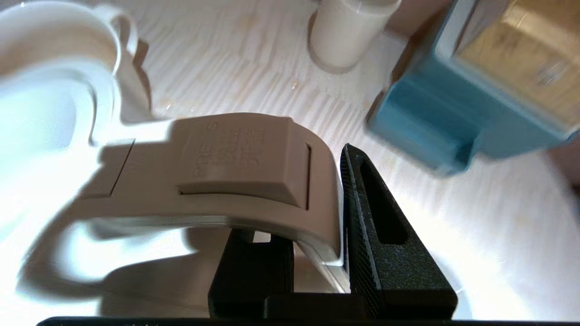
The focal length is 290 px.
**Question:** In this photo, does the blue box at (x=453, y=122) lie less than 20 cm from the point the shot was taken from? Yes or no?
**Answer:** no

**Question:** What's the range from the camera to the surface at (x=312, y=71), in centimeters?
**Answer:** Estimated at 35.3 cm.

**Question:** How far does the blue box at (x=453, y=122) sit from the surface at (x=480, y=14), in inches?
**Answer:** About 4.3 in.

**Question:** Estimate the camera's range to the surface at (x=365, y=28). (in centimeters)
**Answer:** Approximately 28.6 cm.

